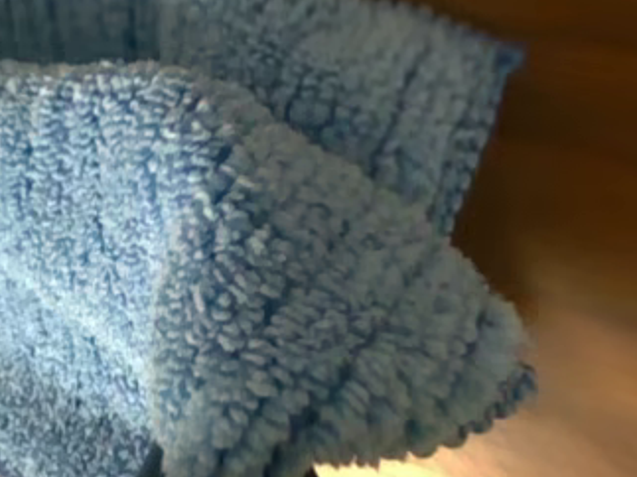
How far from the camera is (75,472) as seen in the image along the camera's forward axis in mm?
158

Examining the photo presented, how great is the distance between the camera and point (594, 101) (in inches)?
3.77

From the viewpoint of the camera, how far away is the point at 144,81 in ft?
0.34

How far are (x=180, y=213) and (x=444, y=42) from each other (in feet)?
0.16

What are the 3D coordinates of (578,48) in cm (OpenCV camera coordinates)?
(3.6, -2.7, 9.4)

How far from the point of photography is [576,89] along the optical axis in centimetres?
9.6

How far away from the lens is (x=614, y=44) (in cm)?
9.3

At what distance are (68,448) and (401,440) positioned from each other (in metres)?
0.10

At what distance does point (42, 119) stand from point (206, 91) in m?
0.04

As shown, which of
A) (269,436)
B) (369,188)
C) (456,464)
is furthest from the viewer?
(456,464)

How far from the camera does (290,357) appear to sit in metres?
0.09

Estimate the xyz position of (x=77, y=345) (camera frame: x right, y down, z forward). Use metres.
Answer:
(-0.055, 0.025, 0.142)

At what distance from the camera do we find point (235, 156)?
0.314 feet

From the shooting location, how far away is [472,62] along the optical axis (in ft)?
0.32

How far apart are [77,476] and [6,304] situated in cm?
4.8

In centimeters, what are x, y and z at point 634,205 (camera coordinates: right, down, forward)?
(4.4, -0.5, 9.9)

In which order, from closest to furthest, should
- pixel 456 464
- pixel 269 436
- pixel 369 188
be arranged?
pixel 269 436, pixel 369 188, pixel 456 464

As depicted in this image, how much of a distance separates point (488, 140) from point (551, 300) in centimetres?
2.7

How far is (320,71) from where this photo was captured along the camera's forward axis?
4.11 inches

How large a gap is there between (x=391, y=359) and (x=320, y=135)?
0.04 meters

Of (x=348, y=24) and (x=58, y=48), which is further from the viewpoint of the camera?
(x=58, y=48)

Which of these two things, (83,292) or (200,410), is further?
(83,292)

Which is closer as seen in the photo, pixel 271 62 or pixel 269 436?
pixel 269 436
